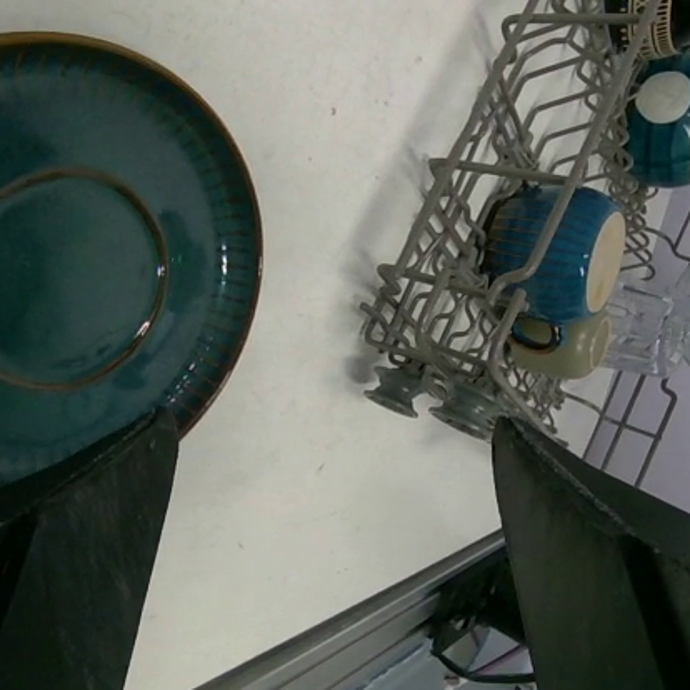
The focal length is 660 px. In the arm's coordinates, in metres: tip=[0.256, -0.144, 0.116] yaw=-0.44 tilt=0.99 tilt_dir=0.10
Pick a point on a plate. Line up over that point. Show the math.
Plate: at (45, 229)
Going straight down, the gripper lands at: (85, 318)
Offset right in the picture ≈ -0.007 m
Offset up in the picture ≈ 0.031 m
Picture right, in the arm's axes = (cos(yaw), sin(yaw)) = (cos(-0.44), sin(-0.44)) = (0.905, -0.426)
Picture up, in the arm's axes = (-sin(yaw), cos(yaw)) = (0.426, 0.905)
Move = offset right · picture right + offset up · picture up = -0.007 · (0.905, -0.426) + 0.031 · (0.426, 0.905) = (0.007, 0.031) m
New position = tip + move = (0.256, -0.144) + (0.007, 0.031) = (0.263, -0.113) m
Length of the move = √(0.007² + 0.031²) = 0.032 m
Already lined up (within 0.02 m)? 0.032 ≥ 0.02, so no
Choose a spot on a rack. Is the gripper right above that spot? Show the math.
Rack: at (545, 124)
Going straight down, the gripper lands at: (85, 318)
Offset right in the picture ≈ 0.336 m
Offset up in the picture ≈ 0.033 m
Picture right, in the arm's axes = (cos(yaw), sin(yaw)) = (cos(-0.44), sin(-0.44)) = (0.905, -0.426)
Picture up, in the arm's axes = (-sin(yaw), cos(yaw)) = (0.426, 0.905)
Move = offset right · picture right + offset up · picture up = 0.336 · (0.905, -0.426) + 0.033 · (0.426, 0.905) = (0.318, -0.113) m
New position = tip + move = (0.256, -0.144) + (0.318, -0.113) = (0.574, -0.257) m
Length of the move = √(0.318² + (-0.113)²) = 0.337 m
Lined up (within 0.02 m)? 0.337 ≥ 0.02, so no
